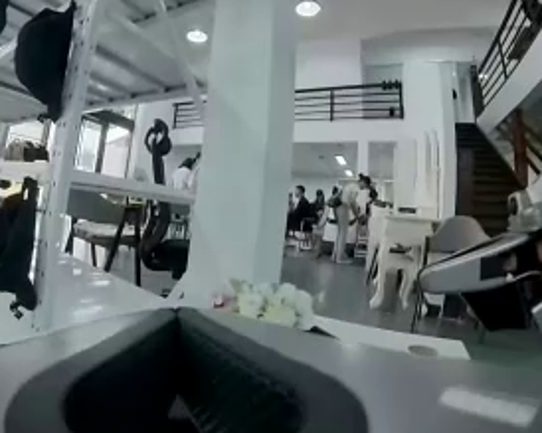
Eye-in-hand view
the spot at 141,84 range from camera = 1.0 m
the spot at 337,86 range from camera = 6.4 m
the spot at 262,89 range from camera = 0.8 m
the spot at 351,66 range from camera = 6.3 m
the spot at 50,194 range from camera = 0.5 m
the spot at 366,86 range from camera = 6.1 m
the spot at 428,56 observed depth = 5.9 m
